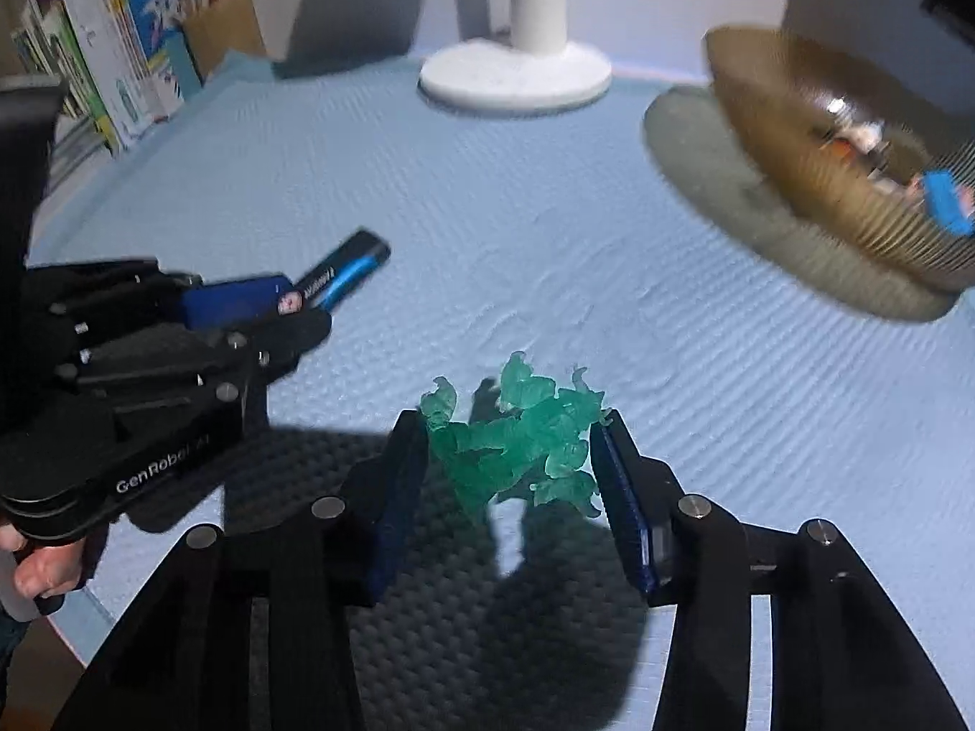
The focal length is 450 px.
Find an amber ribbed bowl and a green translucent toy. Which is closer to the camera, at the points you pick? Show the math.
Amber ribbed bowl: pixel (777, 80), depth ~ 28.0 cm
Green translucent toy: pixel (537, 436), depth ~ 11.3 cm
Comparison: 11.3 < 28.0
Closer to the camera: green translucent toy
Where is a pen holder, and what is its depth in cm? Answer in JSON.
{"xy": [222, 28], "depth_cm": 36.6}
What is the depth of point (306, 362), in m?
0.166
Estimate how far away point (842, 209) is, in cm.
15.4
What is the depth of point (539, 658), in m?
0.097
